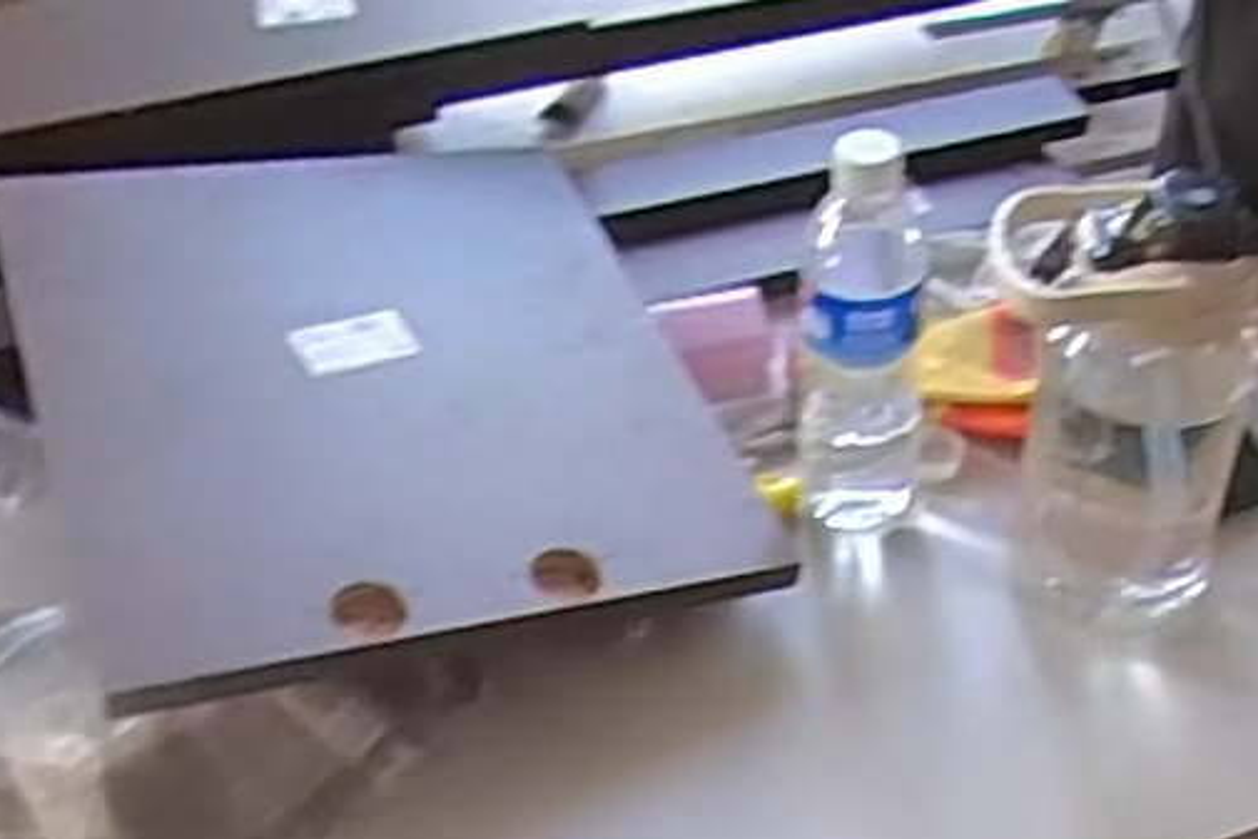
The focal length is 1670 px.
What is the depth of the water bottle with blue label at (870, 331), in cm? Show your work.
Edge pixels: (871, 128), (853, 532)
Real span ≈ 21.2 cm
Span in the image = √((871 - 853)² + (532 - 128)²) = 404 px
Distance from the camera = focal length × real span / span in the image = 1670 × 21.2 / 404 = 87.6 cm
